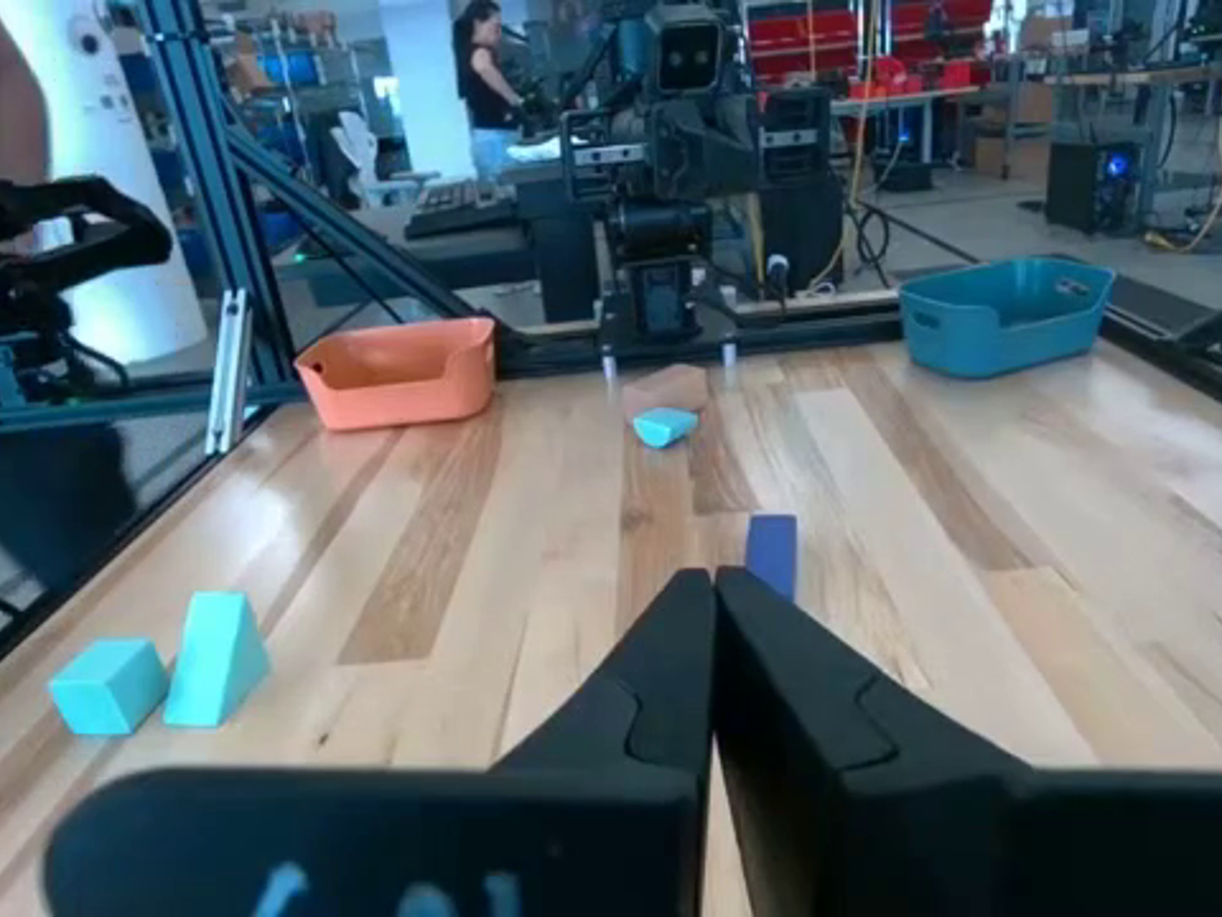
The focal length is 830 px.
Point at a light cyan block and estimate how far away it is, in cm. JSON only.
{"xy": [105, 689], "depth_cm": 34.8}
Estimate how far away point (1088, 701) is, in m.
0.317
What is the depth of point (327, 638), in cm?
40.9
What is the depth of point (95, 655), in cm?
36.4
